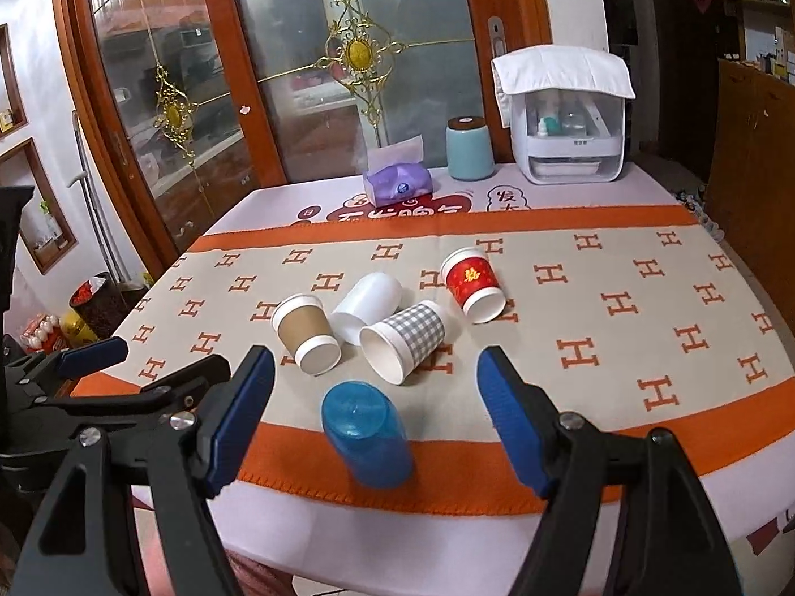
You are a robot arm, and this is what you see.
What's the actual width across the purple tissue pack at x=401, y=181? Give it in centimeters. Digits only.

8.2

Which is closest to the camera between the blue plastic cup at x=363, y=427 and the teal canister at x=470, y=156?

blue plastic cup

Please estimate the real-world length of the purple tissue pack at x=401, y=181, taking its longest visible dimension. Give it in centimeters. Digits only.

14.5

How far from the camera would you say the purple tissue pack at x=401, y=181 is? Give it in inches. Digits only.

28.4

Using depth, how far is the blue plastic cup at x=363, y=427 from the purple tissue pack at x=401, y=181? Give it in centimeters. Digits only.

57.2

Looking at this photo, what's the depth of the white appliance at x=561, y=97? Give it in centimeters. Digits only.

58.4

